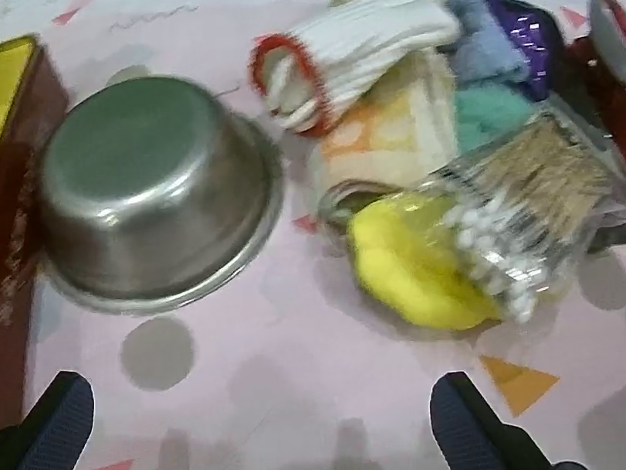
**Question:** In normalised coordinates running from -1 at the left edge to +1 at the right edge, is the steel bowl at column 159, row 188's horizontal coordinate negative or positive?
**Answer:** negative

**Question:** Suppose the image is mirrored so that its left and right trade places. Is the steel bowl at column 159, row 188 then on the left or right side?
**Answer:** right

